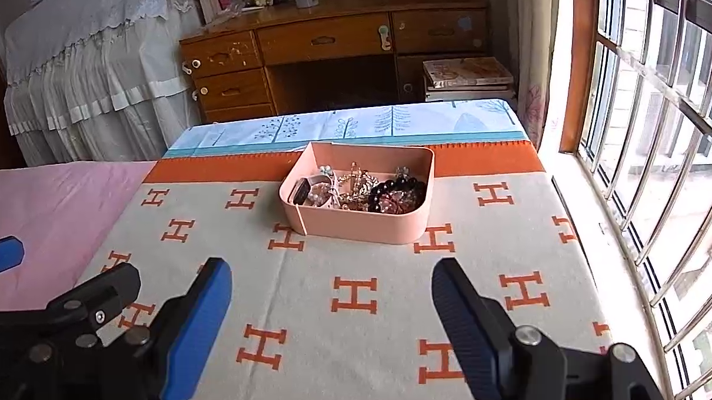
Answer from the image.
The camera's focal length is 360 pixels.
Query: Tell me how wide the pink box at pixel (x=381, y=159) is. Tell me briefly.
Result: About 186 mm.
